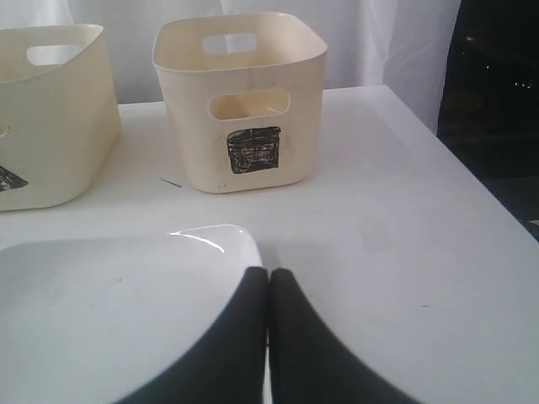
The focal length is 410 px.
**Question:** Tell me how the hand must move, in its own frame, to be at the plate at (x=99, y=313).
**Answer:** left 0.131 m; down 0.140 m; forward 0.174 m

